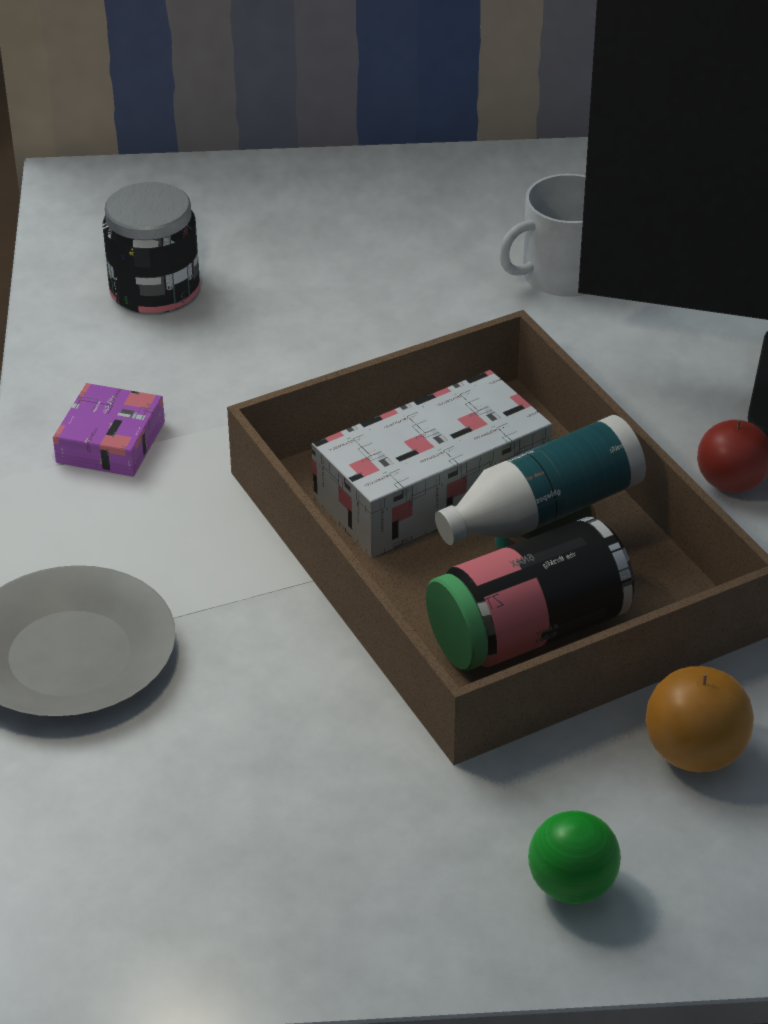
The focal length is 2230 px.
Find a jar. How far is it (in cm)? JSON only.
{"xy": [530, 594], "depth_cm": 175.4}
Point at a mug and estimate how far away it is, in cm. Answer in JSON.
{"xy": [550, 235], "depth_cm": 214.9}
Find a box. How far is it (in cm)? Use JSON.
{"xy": [109, 429], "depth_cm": 198.6}
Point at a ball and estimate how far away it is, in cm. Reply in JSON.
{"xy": [574, 857], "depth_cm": 157.6}
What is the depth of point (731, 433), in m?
1.933
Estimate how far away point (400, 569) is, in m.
1.886
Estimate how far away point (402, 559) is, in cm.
189.6
